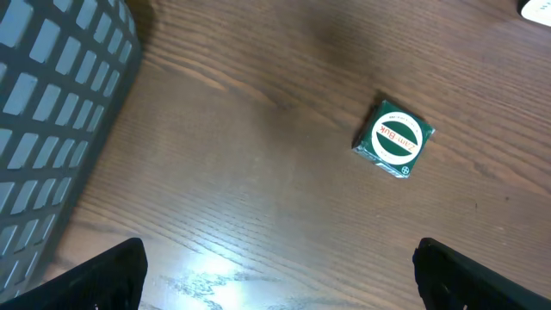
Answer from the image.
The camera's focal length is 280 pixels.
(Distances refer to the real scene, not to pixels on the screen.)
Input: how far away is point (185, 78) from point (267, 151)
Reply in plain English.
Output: The direct distance between point (267, 151) and point (185, 78) works out to 12.7 centimetres.
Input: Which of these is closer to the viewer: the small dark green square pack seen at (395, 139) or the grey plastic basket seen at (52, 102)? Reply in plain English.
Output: From the camera's viewpoint, the closer of the small dark green square pack seen at (395, 139) and the grey plastic basket seen at (52, 102) is the grey plastic basket.
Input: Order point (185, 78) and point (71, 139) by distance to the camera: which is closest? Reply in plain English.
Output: Between point (185, 78) and point (71, 139), the lens is nearest to point (71, 139).
